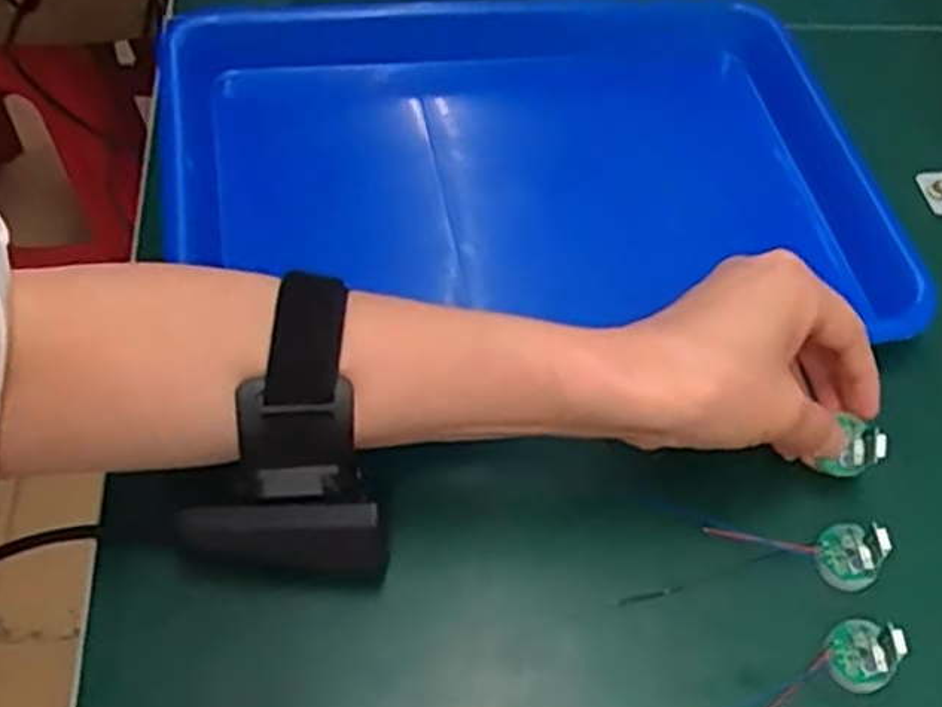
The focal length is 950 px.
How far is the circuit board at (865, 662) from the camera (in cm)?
35.1
